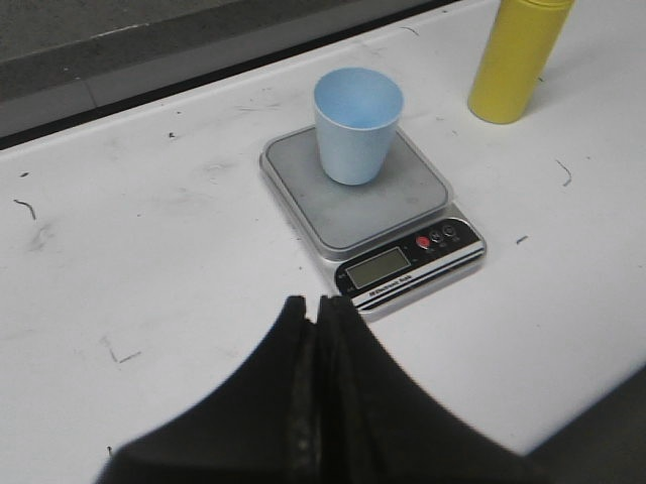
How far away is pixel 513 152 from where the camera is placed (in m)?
0.54

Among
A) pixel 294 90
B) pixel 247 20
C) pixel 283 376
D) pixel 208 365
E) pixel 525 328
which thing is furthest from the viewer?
pixel 294 90

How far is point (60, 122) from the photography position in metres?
0.55

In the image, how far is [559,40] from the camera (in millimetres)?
669

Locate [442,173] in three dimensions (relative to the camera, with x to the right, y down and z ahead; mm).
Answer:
(124, -48, 518)

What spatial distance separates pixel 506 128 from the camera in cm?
56.4

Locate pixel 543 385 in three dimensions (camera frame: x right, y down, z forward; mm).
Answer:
(172, 130, 390)

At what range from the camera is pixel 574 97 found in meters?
0.60

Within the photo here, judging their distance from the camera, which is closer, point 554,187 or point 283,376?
point 283,376

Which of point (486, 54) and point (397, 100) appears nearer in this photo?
point (397, 100)

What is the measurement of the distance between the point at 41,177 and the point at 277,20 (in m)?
0.30

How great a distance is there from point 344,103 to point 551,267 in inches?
9.48

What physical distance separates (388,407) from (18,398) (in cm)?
39.2

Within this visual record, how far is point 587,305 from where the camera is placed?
43.4cm

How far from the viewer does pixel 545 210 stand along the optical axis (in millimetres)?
496

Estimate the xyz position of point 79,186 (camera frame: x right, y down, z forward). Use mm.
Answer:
(-240, -33, 490)

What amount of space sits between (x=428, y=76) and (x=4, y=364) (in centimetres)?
52.7

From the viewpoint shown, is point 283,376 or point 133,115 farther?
point 133,115

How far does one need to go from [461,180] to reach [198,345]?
304 millimetres

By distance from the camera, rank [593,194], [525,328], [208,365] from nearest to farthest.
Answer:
1. [208,365]
2. [525,328]
3. [593,194]

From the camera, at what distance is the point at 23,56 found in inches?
17.95

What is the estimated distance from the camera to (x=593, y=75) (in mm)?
629

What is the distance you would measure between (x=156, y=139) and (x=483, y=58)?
0.36 m
